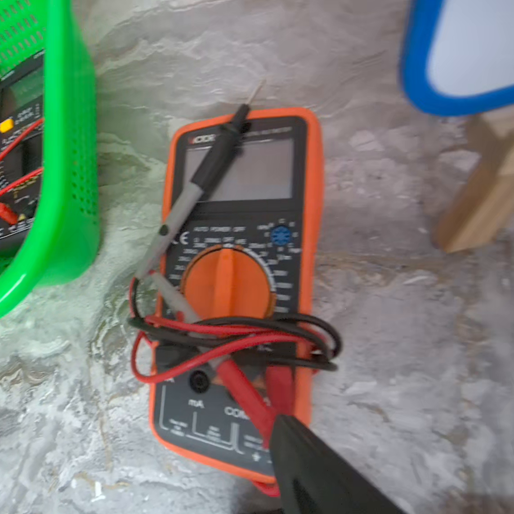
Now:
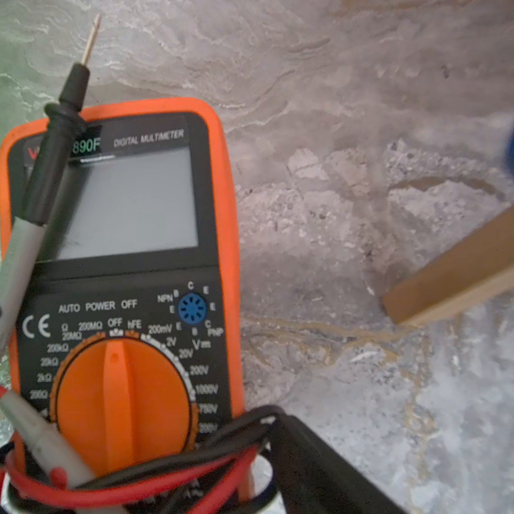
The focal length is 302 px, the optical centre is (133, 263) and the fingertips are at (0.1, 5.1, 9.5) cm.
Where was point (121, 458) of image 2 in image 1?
[221, 313]
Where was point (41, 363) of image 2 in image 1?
[179, 259]
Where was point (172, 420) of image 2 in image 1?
[257, 299]
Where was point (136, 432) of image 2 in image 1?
[233, 301]
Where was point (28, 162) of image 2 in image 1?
[188, 146]
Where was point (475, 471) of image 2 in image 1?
out of view
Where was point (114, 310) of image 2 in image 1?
[229, 232]
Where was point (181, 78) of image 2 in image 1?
[265, 93]
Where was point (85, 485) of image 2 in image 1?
[196, 323]
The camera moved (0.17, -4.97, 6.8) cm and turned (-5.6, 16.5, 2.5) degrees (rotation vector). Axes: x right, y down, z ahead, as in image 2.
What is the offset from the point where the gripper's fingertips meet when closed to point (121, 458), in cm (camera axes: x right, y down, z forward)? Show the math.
Same point in image 1: (221, 313)
Lens distortion: small
With the camera's turn undone = (221, 313) rotated by (5.6, -16.5, -2.5) degrees = (133, 280)
Parallax in y = 280 - 458 = -178 px
Pixels from centre = 280 - 263 = 17 px
Depth = (focal length × move down - pixels from centre × move ahead) / parallax = (302 × (-4.97) - 17 × 6.8) / (-178) = (-1500.94 - 115.6) / (-178) = -1616.54 / (-178) = 9.1 cm
Right of the camera ≈ -0.4 cm
Down from the camera ≈ 5.5 cm
From the fingertips = (right, down, depth) - fingertips = (-0.4, 5.5, 9.1) - (0.1, 5.1, 9.5) = (-0.5, 0.4, -0.4) cm
Between the fingers? yes
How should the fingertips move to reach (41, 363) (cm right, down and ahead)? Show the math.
Same point in image 1: (179, 259)
Lens distortion: small
With the camera's turn undone = (179, 259) rotated by (5.6, -16.5, -2.5) degrees = (91, 229)
Parallax in y = 229 - 363 = -134 px
Pixels from centre = 229 - 263 = -34 px
Depth = (focal length × move down - pixels from centre × move ahead) / parallax = (302 × (-4.97) - (-34) × 6.8) / (-134) = (-1500.94 - (-231.2)) / (-134) = -1269.74 / (-134) = 9.5 cm
Right of the camera ≈ -2.9 cm
Down from the camera ≈ 2.9 cm
From the fingertips = (right, down, depth) - fingertips = (-2.9, 2.9, 9.5) - (0.1, 5.1, 9.5) = (-3.0, -2.2, 0.0) cm
Between the fingers? no
